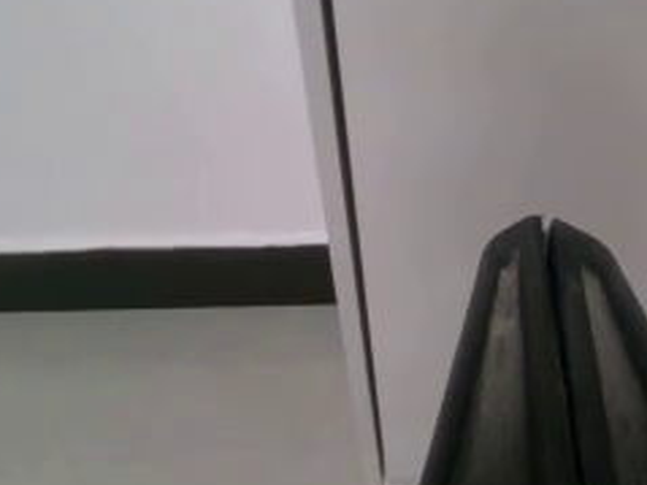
Input: Camera distance of the point at 25,323?
Output: 921 mm
Input: How far is the point at 263,180 from where the picture was taken?
Output: 793 mm
Input: How far back from the lens is the point at 266,196?
Output: 805 mm
Input: Tell me the distance from the viewpoint to the point at 17,478.
Output: 808 mm
Input: Camera-to-point at 23,304 range?
Output: 921 mm
Input: the point at 326,117 or the point at 17,123 nearer to camera
Output: the point at 326,117
